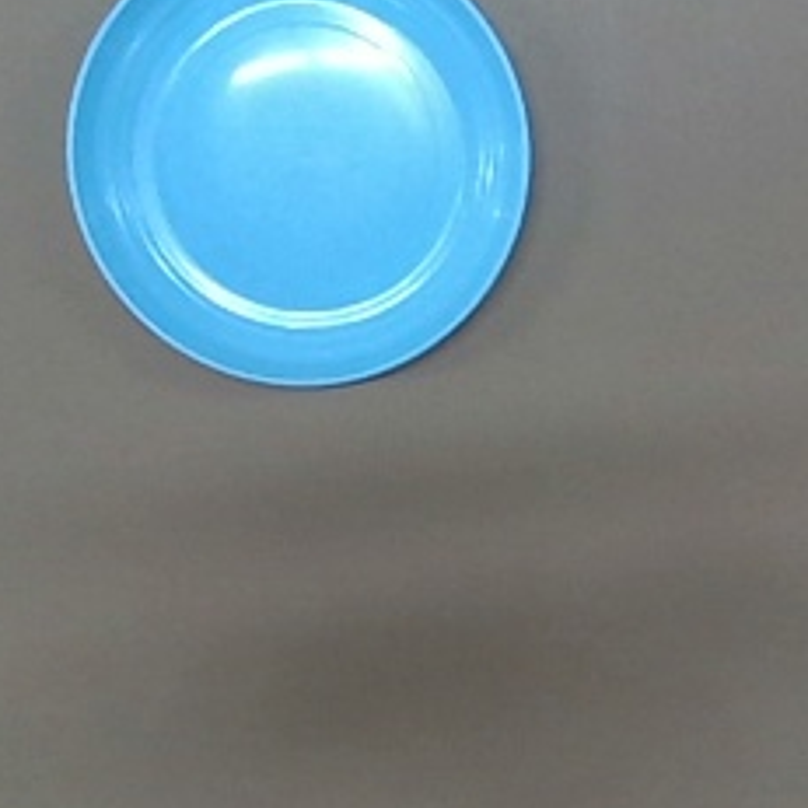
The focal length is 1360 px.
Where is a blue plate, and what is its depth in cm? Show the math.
Location: (295, 124)
Endpoints: (68, 152), (529, 152)
Size in the image = 529 − 68 = 461 px
Actual size ≈ 19.8 cm
Distance = focal length × actual size ÷ size in the image = 1360 × 19.8 ÷ 461 = 58.4 cm
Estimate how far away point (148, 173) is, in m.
0.597
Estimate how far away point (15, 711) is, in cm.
64.6
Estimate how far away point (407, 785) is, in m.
0.651
